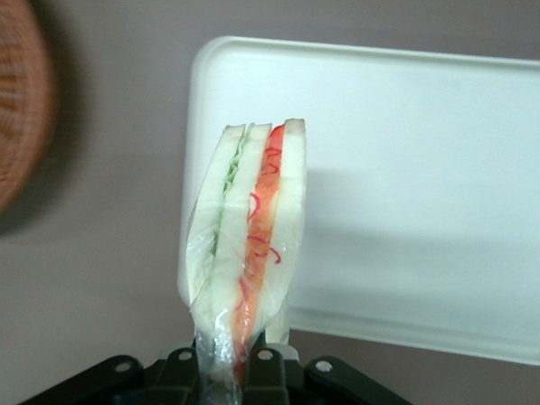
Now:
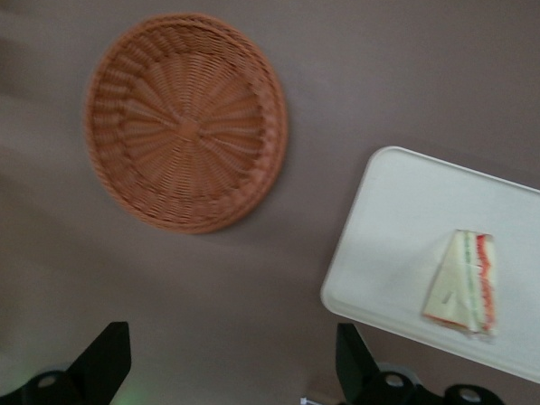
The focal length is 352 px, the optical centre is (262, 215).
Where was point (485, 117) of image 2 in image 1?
out of view
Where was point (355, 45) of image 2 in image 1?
out of view
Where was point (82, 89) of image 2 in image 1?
out of view
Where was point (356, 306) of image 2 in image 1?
hidden
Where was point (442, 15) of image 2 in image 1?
out of view
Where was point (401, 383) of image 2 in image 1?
on the gripper
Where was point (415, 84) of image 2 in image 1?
out of view
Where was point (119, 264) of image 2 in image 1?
out of view
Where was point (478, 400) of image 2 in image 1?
on the gripper
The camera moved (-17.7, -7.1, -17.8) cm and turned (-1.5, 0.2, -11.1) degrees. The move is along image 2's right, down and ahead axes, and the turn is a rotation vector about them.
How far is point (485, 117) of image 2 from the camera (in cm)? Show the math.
Same point in image 1: out of view, so can't triangulate
Estimated depth ≈ 46.9 cm
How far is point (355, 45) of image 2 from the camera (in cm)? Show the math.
Same point in image 1: out of view, so can't triangulate
Estimated depth ≈ 47.7 cm
